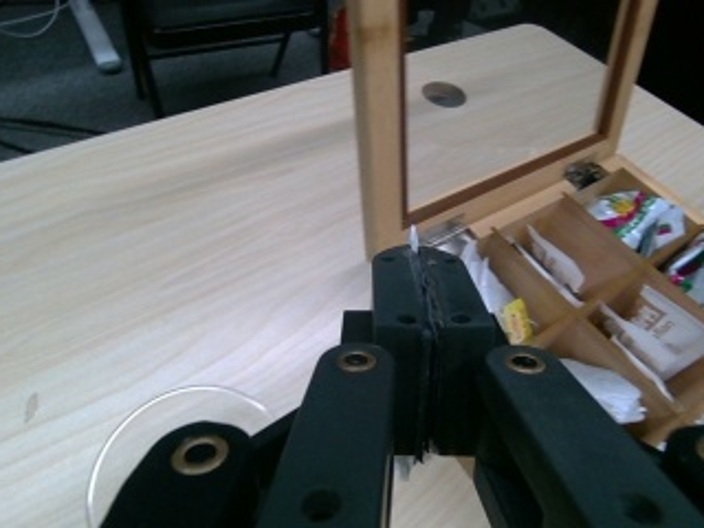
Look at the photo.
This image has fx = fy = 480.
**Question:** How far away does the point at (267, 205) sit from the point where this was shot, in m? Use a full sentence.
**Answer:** From where the picture was taken, the point at (267, 205) is about 0.389 metres away.

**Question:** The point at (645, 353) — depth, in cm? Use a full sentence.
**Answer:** The distance from the camera to the point at (645, 353) is 26.3 centimetres.

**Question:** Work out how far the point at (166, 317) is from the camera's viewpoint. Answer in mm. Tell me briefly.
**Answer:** The depth of the point at (166, 317) is 319 millimetres.

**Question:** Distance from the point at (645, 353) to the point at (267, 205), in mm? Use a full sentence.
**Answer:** The direct distance between the point at (267, 205) and the point at (645, 353) works out to 284 millimetres.

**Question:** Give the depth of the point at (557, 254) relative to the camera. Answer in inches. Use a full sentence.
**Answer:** The distance from the camera to the point at (557, 254) is 11.7 inches.

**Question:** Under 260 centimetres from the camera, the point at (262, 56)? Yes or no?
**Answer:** yes

